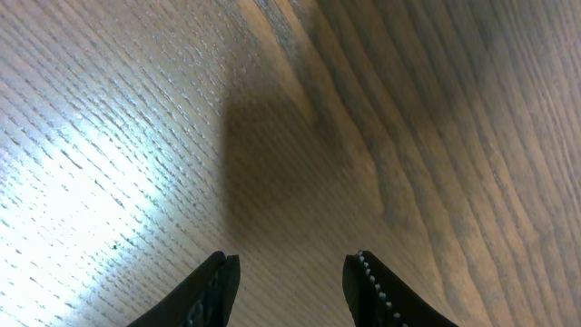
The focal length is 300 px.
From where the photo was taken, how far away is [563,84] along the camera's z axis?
0.505 ft

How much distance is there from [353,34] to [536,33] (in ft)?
0.31

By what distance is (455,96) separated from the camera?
0.462 feet

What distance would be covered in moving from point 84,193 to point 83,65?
48 mm

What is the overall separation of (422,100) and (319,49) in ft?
0.18

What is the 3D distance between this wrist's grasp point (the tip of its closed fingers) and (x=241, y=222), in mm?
44

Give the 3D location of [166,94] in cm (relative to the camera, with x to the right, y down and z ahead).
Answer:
(-4.8, -2.6, 11.2)

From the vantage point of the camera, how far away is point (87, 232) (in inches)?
4.66

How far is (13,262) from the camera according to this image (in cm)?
11.5

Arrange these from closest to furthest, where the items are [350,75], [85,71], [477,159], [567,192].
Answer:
[85,71], [350,75], [477,159], [567,192]

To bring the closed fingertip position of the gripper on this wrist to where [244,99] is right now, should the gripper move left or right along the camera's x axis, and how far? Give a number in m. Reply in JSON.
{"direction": "left", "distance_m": 0.019}

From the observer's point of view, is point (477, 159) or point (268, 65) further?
point (477, 159)

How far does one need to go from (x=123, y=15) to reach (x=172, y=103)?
33mm

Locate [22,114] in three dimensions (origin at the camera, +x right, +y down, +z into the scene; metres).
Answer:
(-0.095, -0.017, 0.103)

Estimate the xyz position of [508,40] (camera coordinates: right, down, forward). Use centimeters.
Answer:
(10.3, -5.9, 14.0)

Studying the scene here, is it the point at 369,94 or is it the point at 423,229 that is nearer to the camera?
the point at 369,94

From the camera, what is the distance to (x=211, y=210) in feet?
0.42

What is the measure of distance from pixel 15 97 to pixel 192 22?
0.07m

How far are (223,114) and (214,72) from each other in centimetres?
1.7

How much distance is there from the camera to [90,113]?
107 millimetres

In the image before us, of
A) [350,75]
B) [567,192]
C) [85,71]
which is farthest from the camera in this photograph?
[567,192]

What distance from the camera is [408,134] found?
0.14m

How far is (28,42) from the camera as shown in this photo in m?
0.10

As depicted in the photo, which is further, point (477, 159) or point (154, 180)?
point (477, 159)

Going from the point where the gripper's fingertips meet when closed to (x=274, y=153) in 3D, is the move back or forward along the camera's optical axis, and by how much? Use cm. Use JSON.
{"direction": "forward", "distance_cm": 3.3}

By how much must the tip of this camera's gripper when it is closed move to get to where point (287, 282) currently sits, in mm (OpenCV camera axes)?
(-2, 25, 52)

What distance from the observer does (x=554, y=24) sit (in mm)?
143
